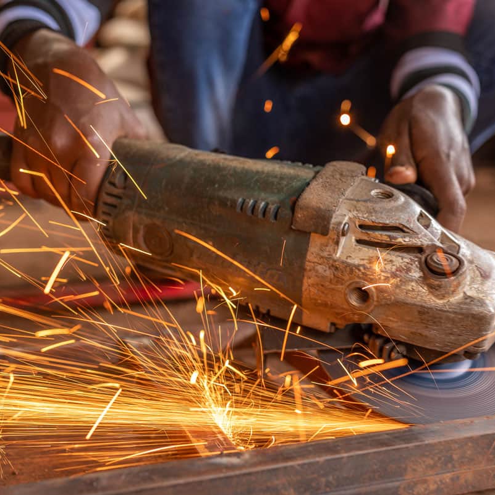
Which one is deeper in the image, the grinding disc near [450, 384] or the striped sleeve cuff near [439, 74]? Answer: the striped sleeve cuff
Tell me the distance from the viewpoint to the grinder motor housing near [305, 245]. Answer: 65.8 centimeters
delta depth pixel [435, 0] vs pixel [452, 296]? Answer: 31.6 centimeters
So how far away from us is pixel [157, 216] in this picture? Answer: 71.7 centimeters
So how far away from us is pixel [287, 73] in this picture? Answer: 113.8 centimeters
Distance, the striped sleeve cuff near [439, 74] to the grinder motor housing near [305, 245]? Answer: 32.7 centimeters
